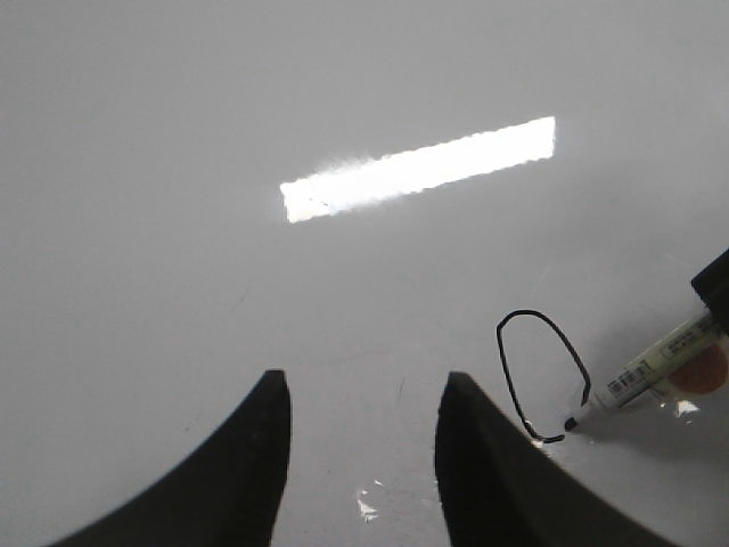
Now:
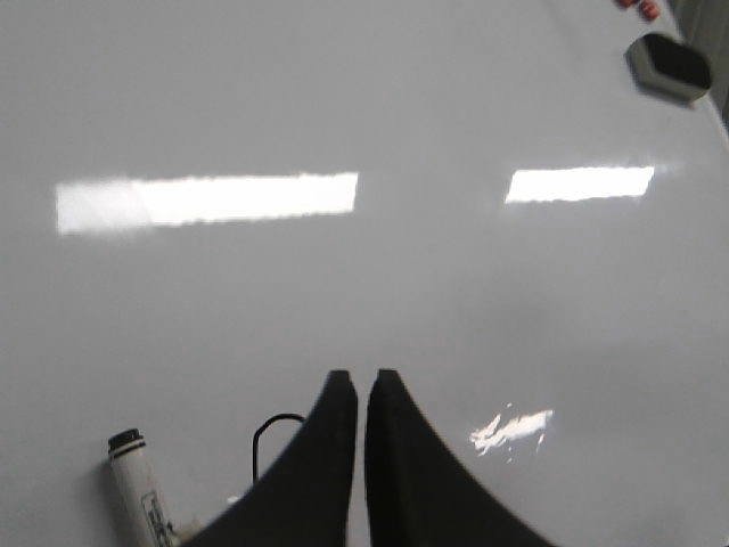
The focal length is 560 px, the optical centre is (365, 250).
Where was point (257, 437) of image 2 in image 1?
[500, 330]
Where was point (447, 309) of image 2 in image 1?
[677, 200]
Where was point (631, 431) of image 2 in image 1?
out of view
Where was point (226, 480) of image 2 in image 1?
[478, 366]
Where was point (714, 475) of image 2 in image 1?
out of view
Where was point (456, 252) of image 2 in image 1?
[680, 142]
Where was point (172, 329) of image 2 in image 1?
[412, 247]
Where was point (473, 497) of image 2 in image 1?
on the gripper
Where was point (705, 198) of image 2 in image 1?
out of view
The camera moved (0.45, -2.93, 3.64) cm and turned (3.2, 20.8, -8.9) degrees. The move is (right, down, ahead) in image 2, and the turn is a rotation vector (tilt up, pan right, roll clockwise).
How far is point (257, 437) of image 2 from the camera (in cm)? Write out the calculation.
In image 1: (500, 330)
Lens distortion: small
Without the rotation = (500, 330) rotated by (-3.2, -20.8, 8.9) degrees = (278, 365)
Disparity in y = 365 - 437 = -72 px
Pixels from centre = 365 - 250 = 115 px
Depth = (focal length * move down - pixels from centre * move ahead) / disparity = (560 * (-2.93) - 115 * 3.64) / (-72) = (-1640.8 - 418.6) / (-72) = -2059.4 / (-72) = 28.6 cm
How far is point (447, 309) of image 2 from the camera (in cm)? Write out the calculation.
In image 1: (677, 200)
Lens distortion: small
Without the rotation = (677, 200) rotated by (-3.2, -20.8, 8.9) degrees = (448, 264)
Disparity in y = 264 - 309 = -45 px
Pixels from centre = 264 - 250 = 14 px
Depth = (focal length * move down - pixels from centre * move ahead) / disparity = (560 * (-2.93) - 14 * 3.64) / (-45) = (-1640.8 - 50.96) / (-45) = -1691.76 / (-45) = 37.6 cm
